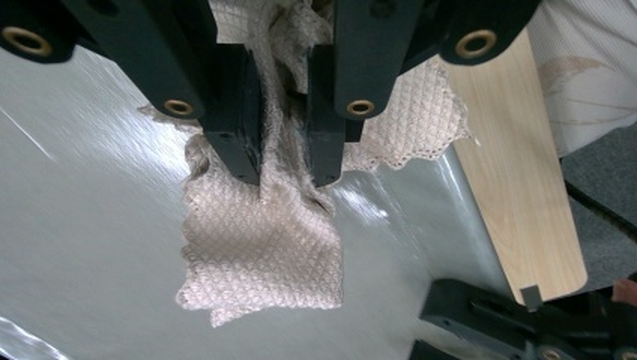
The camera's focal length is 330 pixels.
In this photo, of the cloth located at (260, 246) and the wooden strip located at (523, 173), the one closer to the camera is the cloth.
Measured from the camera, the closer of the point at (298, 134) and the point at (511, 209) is the point at (298, 134).
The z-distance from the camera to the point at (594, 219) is 1.064 m.
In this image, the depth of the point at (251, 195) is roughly 0.101 m.
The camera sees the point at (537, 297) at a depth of 0.409 m.
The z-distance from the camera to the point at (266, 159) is 0.090 m.
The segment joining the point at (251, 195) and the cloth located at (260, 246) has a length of 0.016 m.
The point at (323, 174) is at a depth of 0.094 m.
